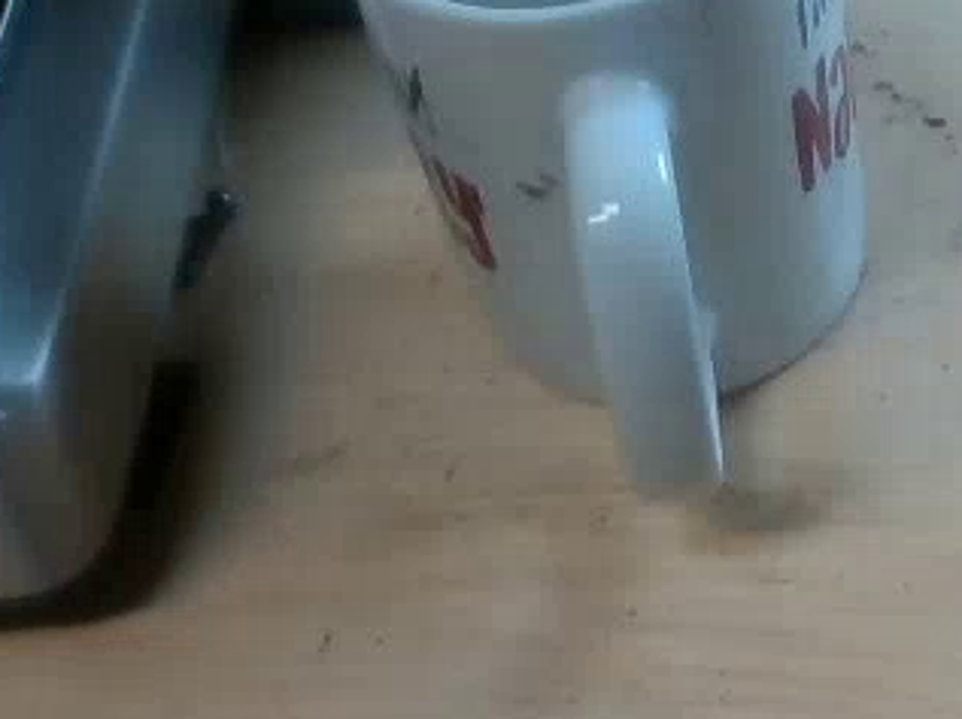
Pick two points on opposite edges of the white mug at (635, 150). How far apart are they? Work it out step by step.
Physical size ≈ 7.7 cm
Edge pixels: (426, 170), (855, 130)
Size in pixels = sqrt((855 - 426)^2 + (170 - 130)^2) = 431 px
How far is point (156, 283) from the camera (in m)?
0.359
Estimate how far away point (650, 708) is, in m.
0.320
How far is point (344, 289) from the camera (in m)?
0.388
